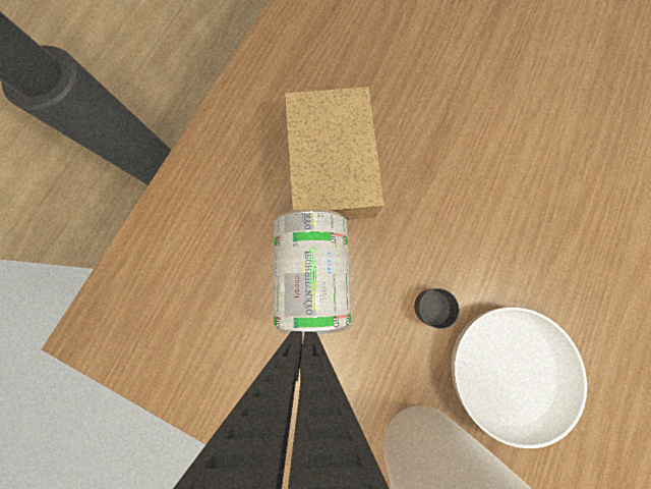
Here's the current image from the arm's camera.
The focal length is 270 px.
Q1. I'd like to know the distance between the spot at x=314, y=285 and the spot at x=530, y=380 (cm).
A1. 25 centimeters

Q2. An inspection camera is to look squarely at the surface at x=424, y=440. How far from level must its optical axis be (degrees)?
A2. 3°

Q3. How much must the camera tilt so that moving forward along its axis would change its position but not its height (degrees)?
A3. 80°

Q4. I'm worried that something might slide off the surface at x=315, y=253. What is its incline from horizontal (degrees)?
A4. 9°

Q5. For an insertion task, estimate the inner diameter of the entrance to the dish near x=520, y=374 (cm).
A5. 12 centimeters

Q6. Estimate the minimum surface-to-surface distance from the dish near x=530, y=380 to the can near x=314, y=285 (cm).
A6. 11 centimeters

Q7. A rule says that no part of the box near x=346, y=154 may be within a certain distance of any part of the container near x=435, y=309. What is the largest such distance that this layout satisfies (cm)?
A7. 10 centimeters

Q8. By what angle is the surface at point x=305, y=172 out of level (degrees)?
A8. 0°

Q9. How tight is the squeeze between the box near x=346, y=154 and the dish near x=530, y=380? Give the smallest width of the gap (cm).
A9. 15 centimeters

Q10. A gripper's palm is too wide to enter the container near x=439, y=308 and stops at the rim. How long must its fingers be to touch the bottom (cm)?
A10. 2 centimeters

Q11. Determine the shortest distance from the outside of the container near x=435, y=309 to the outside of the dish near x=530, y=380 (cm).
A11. 1 centimeter

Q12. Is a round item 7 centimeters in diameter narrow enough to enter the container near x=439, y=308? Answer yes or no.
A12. no

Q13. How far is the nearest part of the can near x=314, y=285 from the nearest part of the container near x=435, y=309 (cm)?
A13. 7 centimeters

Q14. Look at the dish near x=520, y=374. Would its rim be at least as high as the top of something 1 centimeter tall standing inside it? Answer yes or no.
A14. yes

